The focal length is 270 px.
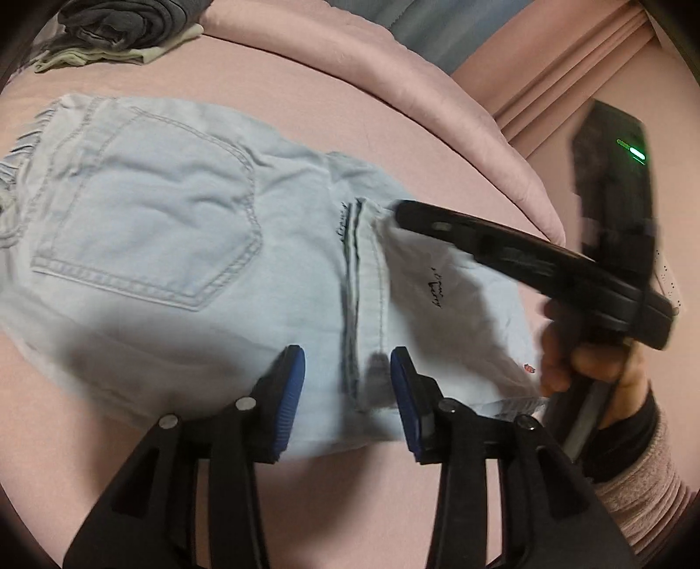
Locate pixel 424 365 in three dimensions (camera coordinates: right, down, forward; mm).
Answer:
(44, 47, 152)

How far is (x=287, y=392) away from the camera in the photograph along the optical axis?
0.089 metres

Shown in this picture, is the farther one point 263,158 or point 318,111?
point 318,111

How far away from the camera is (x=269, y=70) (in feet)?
0.917

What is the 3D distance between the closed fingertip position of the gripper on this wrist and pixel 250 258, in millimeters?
72

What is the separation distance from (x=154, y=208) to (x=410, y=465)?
0.199 metres

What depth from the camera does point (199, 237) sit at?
12.1 centimetres

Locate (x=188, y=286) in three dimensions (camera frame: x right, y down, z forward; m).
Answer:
(-0.074, 0.000, 0.108)

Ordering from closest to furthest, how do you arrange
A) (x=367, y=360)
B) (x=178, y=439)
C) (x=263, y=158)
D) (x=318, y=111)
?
(x=178, y=439) → (x=367, y=360) → (x=263, y=158) → (x=318, y=111)

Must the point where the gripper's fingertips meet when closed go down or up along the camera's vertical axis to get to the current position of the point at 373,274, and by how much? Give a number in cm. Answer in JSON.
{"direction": "up", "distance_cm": 4.2}

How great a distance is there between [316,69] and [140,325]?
0.494 meters

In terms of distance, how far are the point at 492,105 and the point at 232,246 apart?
149.3 centimetres

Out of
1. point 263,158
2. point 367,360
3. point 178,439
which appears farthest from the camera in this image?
point 263,158

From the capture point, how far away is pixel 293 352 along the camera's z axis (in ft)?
0.362

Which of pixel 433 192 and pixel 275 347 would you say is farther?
pixel 433 192

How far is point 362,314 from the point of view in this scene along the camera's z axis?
143 mm

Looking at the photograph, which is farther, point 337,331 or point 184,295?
point 337,331

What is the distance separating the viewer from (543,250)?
0.095m

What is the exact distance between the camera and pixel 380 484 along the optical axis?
10.9cm

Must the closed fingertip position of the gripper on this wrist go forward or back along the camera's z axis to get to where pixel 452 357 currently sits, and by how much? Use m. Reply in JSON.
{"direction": "forward", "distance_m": 0.034}

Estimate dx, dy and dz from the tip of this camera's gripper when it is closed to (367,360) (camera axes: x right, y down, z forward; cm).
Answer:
(0.9, 0.3, 0.2)

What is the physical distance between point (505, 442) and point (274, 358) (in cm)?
10.0

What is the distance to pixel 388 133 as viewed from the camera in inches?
13.55

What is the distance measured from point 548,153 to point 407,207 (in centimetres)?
162.6

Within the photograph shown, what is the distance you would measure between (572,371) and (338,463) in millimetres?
137

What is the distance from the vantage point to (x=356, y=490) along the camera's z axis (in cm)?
10.2

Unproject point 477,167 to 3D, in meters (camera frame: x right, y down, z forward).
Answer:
(0.294, -0.275, 0.529)
